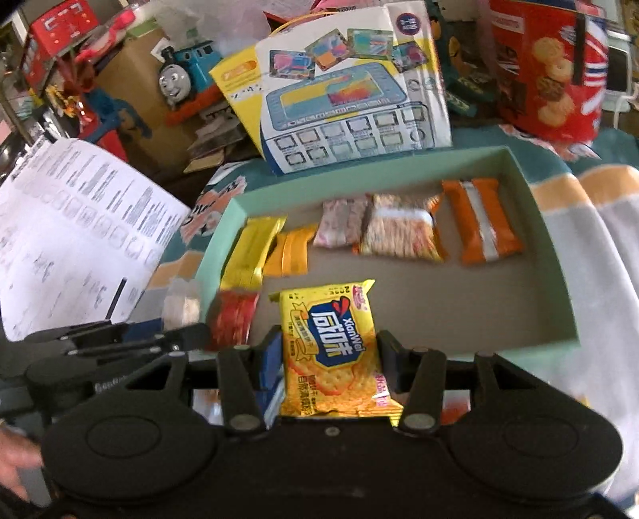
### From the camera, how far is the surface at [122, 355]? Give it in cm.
The surface at [122, 355] sits about 12.6 cm away.

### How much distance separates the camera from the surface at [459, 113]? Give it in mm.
Roughly 411 mm from the viewpoint.

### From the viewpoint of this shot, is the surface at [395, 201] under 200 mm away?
no

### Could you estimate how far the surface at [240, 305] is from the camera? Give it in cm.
Close to 33.1 cm.

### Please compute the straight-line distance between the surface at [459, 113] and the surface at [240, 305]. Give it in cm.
I'd say 44.0 cm.

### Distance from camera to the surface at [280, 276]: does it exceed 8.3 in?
yes

